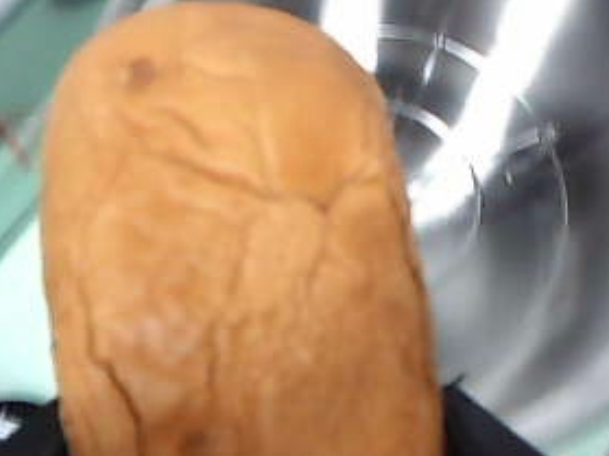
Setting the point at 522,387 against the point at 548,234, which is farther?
the point at 548,234

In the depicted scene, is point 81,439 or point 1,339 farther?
point 1,339

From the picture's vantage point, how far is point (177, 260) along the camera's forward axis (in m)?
0.097

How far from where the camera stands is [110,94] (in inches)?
4.20

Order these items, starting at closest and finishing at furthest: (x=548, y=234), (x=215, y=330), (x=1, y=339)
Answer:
(x=215, y=330)
(x=548, y=234)
(x=1, y=339)

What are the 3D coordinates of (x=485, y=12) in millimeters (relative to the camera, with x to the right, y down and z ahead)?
(50, -60, 274)

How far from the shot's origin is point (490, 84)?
282 mm

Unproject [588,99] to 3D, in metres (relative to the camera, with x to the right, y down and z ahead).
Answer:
(0.075, -0.034, 0.264)

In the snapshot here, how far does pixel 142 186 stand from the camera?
0.100 m

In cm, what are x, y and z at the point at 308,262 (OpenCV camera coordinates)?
(0.0, 0.4, 9.9)

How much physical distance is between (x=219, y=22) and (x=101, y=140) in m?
0.020

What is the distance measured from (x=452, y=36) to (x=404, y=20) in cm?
1.4

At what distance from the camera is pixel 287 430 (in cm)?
9.6

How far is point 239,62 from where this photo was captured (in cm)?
10.7

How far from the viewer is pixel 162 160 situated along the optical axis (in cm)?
10.1

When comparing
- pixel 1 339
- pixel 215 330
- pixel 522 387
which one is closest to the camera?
pixel 215 330

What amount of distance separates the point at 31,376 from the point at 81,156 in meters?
0.202

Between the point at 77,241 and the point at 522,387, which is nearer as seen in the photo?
the point at 77,241

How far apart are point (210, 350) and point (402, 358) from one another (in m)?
0.021

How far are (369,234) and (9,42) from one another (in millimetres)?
210

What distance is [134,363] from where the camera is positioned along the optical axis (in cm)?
9.6

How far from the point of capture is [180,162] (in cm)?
10.1
